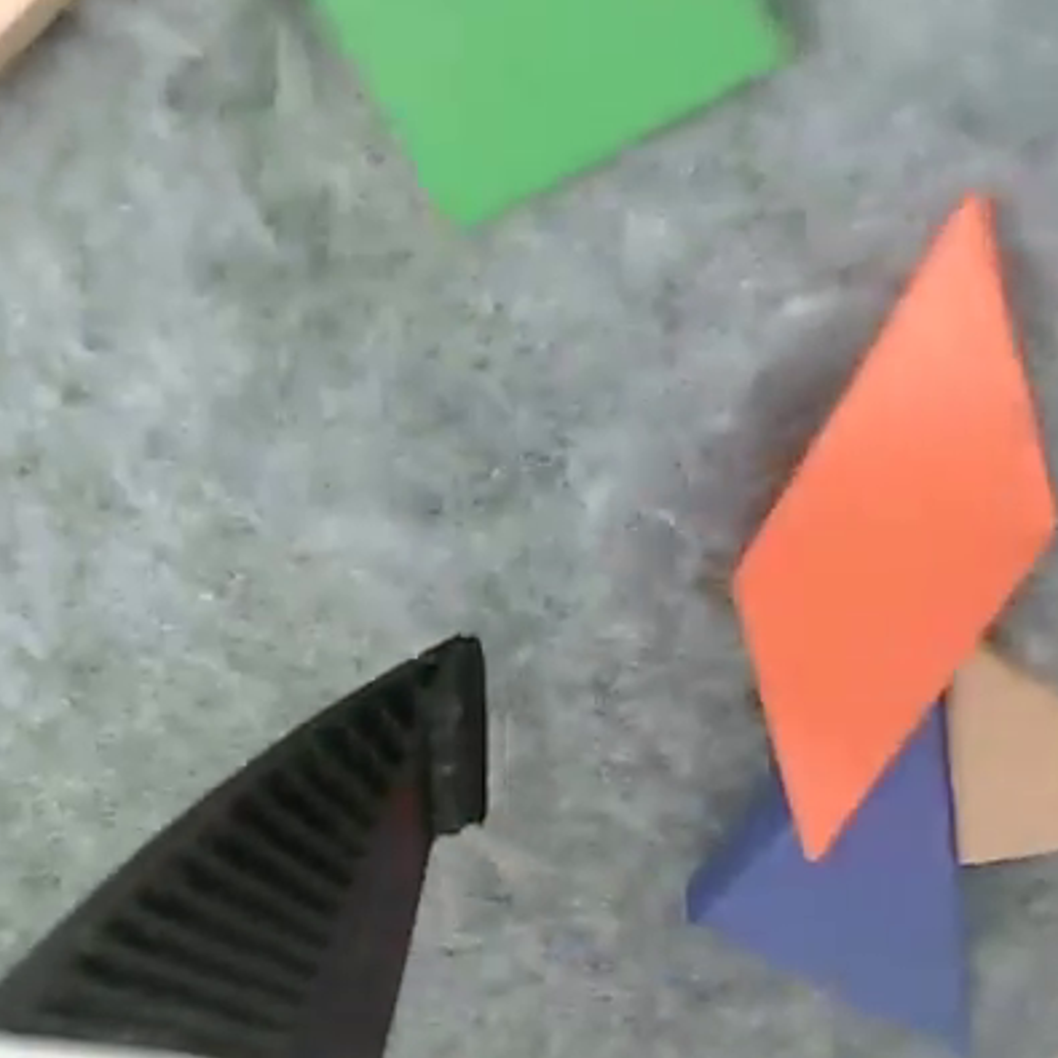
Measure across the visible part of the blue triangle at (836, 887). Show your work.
Real size: about 3.6 cm
Opposite edges: (685, 901), (960, 876)
Size in the image = sqrt((960 - 685)^2 + (901 - 876)^2) = 276 px
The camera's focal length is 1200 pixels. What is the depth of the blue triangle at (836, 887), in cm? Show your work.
Depth = focal length * real size / size in the image = 1200 * 3.6 / 276 = 15.7 cm
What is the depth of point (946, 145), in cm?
12.4
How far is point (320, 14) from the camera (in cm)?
12.0
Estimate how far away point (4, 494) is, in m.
0.144
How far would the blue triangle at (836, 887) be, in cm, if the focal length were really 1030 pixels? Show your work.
Depth = focal length * real size / size in the image = 1030 * 3.6 / 276 = 13.4 cm
